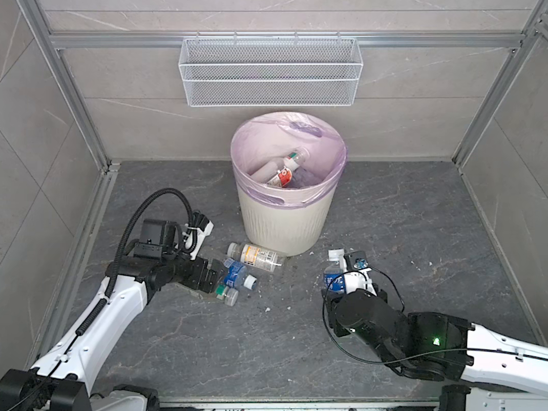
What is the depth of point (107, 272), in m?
0.581
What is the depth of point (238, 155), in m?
0.912
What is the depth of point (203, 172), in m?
1.197
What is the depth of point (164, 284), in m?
0.646
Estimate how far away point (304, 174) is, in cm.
96.9
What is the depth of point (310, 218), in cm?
87.5
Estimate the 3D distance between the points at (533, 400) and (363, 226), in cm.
56.6
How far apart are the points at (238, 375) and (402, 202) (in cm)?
67.4
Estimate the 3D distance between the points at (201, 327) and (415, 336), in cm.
52.2
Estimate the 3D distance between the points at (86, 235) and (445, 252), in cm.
101.1
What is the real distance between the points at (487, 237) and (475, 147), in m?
0.290
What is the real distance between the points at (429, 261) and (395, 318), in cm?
53.3
